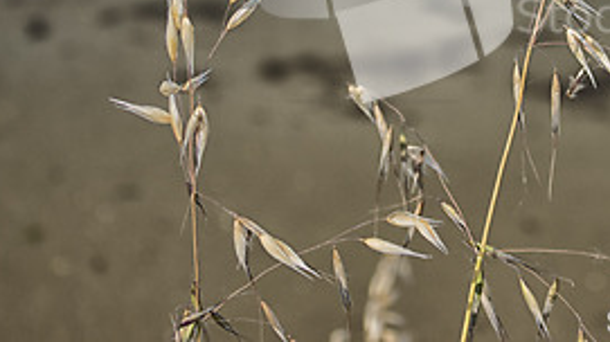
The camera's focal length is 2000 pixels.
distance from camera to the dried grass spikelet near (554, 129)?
Roughly 0.693 metres.
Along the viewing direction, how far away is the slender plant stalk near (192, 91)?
Roughly 0.684 metres.
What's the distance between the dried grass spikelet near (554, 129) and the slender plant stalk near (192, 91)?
Roughly 0.125 metres.
